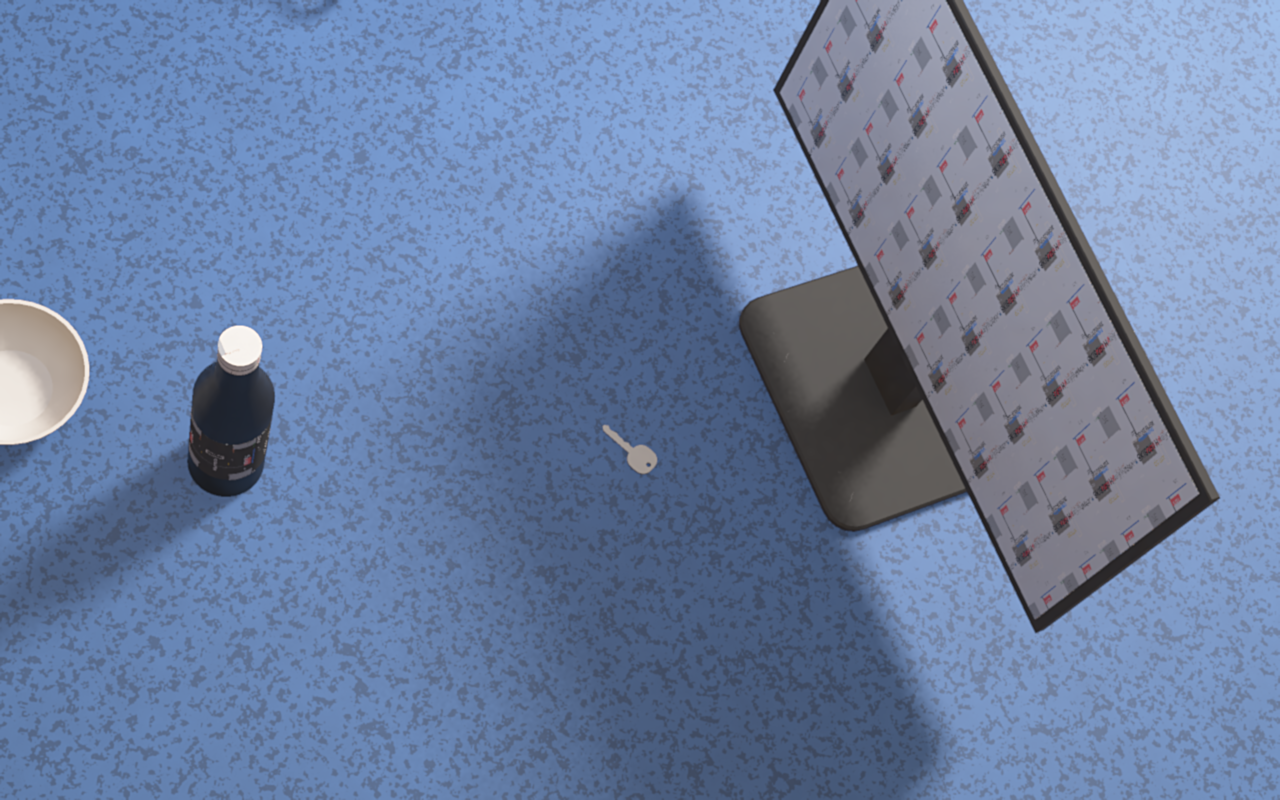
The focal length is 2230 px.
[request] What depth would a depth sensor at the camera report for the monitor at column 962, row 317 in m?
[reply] 1.70
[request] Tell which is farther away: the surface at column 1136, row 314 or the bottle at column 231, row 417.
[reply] surface at column 1136, row 314
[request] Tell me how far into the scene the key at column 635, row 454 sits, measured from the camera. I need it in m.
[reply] 1.83
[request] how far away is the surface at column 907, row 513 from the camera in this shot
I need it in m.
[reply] 1.87
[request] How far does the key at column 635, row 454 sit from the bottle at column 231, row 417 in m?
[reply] 0.37
